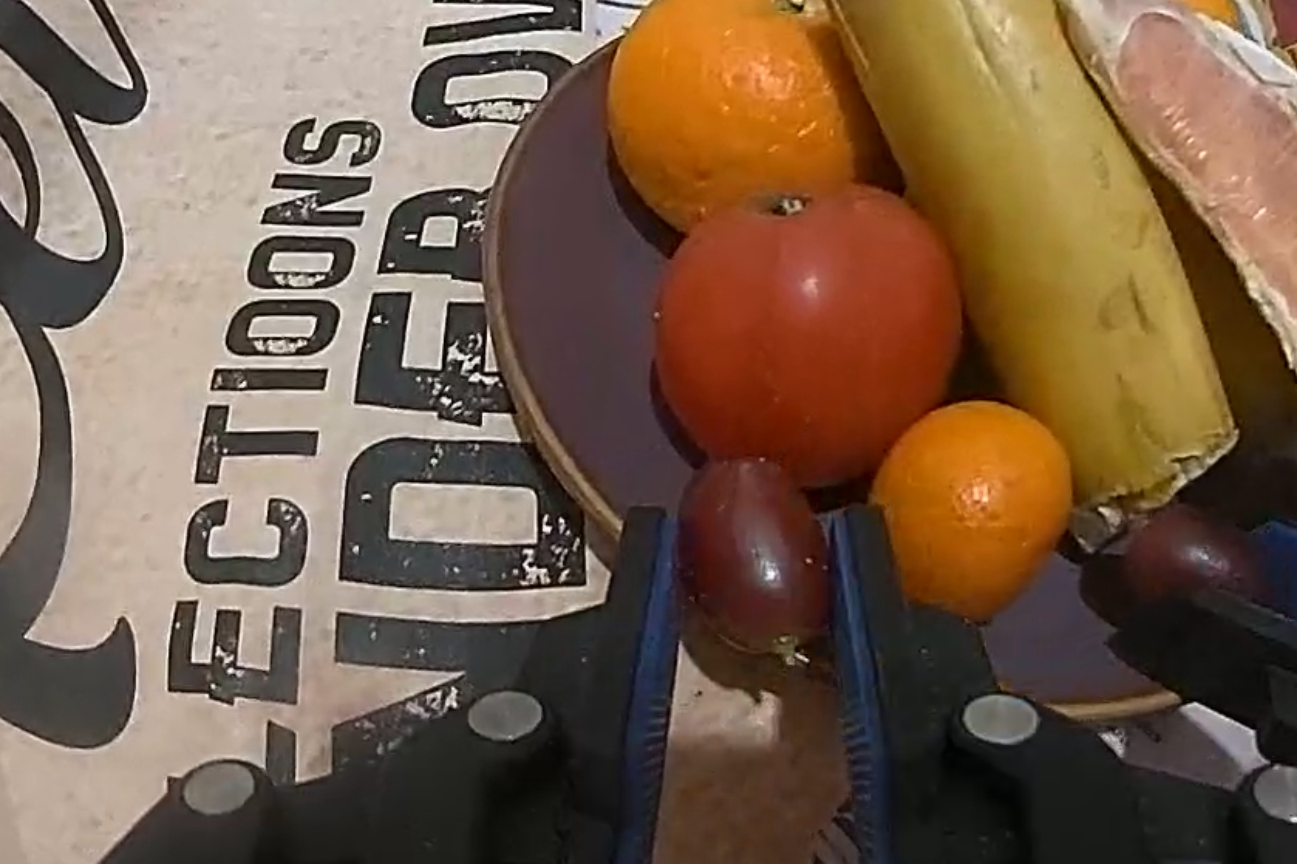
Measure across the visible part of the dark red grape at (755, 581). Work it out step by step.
Actual size ≈ 2.6 cm
Edges: (750, 458), (759, 654)
Size in pixels = √((759 − 750)² + (654 − 458)²) = 196 px
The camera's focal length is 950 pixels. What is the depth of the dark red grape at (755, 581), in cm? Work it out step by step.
Distance from the camera = focal length × actual size / size in pixels = 950 × 2.6 / 196 = 12.6 cm
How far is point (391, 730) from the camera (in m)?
0.127
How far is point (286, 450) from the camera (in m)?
0.150
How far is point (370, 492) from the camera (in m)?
0.149
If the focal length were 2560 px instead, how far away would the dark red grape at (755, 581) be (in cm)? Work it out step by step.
Distance from the camera = focal length × actual size / size in pixels = 2560 × 2.6 / 196 = 34.0 cm
